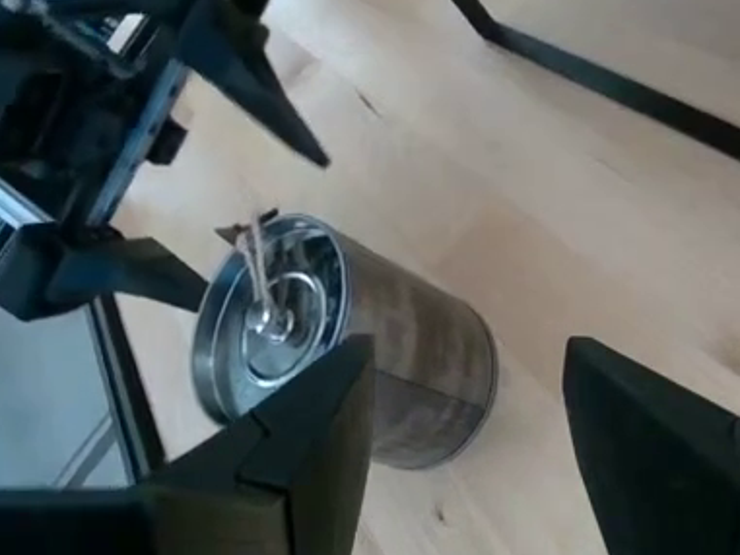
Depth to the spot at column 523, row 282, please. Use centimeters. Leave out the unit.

25.6

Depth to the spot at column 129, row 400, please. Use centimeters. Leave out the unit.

42.3

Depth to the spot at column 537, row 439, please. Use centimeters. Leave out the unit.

23.0

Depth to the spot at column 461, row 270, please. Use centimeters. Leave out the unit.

28.0

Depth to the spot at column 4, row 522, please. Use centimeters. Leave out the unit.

3.5

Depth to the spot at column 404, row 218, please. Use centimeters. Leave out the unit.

31.5

